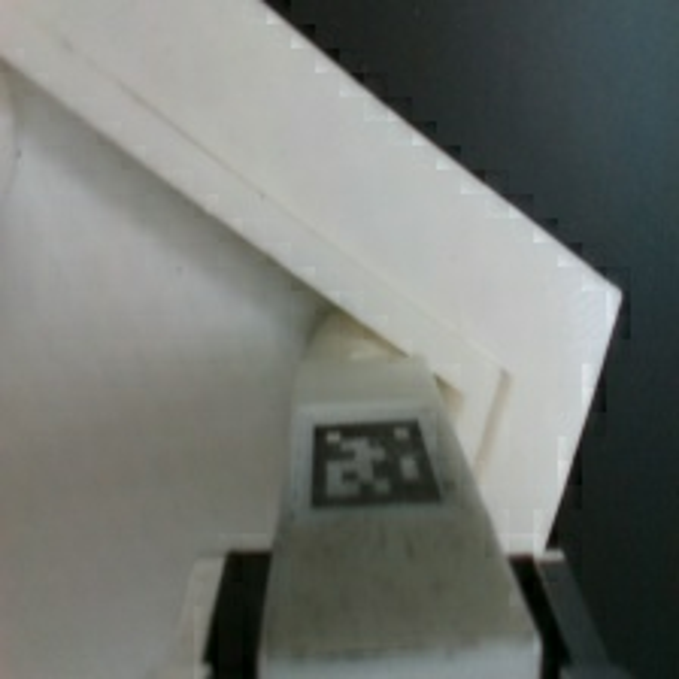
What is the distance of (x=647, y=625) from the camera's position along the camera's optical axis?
0.529ft

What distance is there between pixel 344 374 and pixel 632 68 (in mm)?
97

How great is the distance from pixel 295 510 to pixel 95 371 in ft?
0.29

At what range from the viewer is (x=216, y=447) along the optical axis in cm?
13.9

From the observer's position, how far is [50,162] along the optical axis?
0.12 m

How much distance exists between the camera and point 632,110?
0.13 meters

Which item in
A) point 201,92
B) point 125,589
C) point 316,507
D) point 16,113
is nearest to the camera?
point 316,507

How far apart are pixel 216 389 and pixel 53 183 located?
2.01 inches

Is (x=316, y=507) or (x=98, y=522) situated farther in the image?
(x=98, y=522)

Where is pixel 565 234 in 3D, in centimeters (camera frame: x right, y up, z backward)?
(6.3, 1.6, -13.8)

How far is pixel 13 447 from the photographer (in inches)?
5.33

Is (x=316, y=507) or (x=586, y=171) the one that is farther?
(x=586, y=171)

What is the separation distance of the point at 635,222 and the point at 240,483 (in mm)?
122

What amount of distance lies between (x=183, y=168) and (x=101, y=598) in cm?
8.7

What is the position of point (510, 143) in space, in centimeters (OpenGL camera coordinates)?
(4.6, 3.0, -13.3)

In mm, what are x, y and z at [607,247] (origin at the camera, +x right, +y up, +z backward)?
(76, 14, -139)

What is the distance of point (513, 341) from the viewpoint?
0.11 metres

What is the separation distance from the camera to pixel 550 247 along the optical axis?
0.359ft

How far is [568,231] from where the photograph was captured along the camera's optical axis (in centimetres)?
13.8

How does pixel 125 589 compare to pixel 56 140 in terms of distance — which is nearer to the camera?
pixel 56 140

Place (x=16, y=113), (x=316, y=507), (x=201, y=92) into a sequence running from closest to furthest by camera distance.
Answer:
(x=316, y=507) < (x=201, y=92) < (x=16, y=113)

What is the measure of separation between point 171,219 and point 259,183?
0.121 feet

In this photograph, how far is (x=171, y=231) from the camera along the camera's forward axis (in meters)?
0.13
